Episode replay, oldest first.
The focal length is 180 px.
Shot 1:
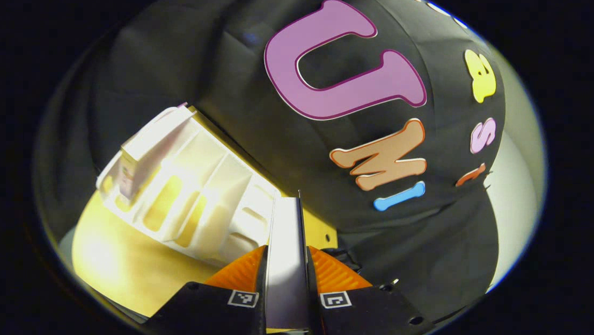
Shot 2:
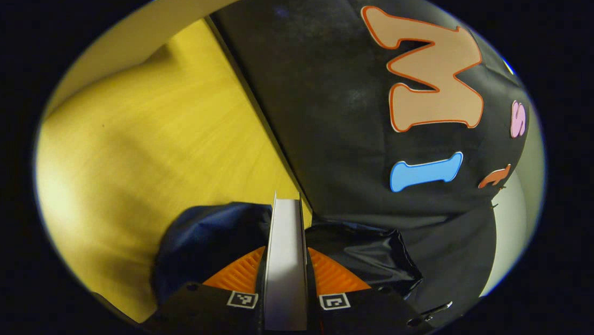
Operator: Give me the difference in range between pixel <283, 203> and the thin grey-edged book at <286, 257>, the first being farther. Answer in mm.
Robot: 69 millimeters
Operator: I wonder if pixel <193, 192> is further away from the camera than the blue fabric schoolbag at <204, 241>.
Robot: yep
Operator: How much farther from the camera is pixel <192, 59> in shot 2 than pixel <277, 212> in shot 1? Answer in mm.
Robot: 46 millimeters
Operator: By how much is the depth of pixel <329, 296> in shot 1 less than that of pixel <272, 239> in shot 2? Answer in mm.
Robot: 78 millimeters
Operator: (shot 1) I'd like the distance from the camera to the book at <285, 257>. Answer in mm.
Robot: 118 millimeters
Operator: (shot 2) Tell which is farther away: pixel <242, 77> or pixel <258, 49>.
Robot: pixel <242, 77>
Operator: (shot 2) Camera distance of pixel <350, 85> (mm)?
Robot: 307 millimeters
